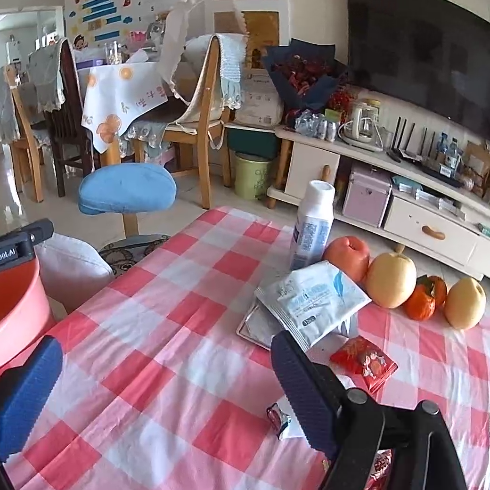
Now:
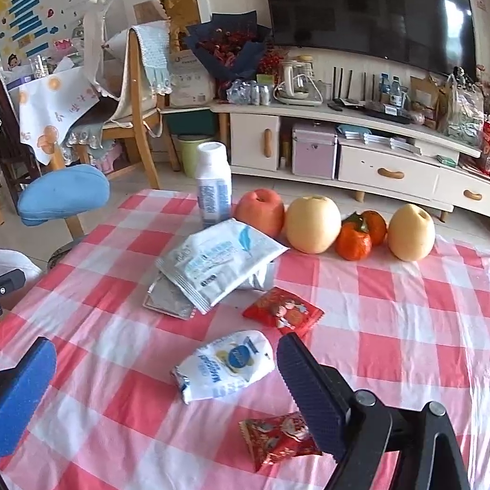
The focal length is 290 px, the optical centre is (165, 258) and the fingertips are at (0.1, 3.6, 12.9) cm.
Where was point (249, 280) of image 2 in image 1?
[339, 326]
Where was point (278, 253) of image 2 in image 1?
[364, 304]
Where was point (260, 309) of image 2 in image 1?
[349, 356]
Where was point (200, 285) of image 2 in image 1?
[301, 324]
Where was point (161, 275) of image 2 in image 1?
[259, 306]
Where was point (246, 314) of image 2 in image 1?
[333, 357]
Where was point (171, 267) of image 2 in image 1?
[273, 300]
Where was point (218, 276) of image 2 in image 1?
[317, 317]
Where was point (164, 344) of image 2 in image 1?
[258, 377]
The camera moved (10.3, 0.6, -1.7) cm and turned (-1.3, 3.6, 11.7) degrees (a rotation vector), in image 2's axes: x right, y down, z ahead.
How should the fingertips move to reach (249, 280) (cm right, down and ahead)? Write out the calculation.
Same point in image 1: (339, 326)
Lens distortion: too large to triangulate
Depth by eye ≈ 32.6 cm
Right of the camera ≈ 9.8 cm
Down from the camera ≈ 2.6 cm
Offset = (right, down, depth) - fingertips = (9.8, 2.6, 32.6) - (0.1, 3.6, 12.9) = (9.7, -1.0, 19.7) cm
Would the fingertips close on that exact spot? no
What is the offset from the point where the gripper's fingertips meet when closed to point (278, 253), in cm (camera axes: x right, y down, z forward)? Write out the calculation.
Same point in image 1: (364, 304)
Lens distortion: too large to triangulate
Depth by eye ≈ 33.3 cm
Right of the camera ≈ 13.8 cm
Down from the camera ≈ -0.6 cm
Offset = (right, down, depth) - fingertips = (13.8, -0.6, 33.3) - (0.1, 3.6, 12.9) = (13.7, -4.2, 20.4) cm
Would the fingertips close on that exact spot? no
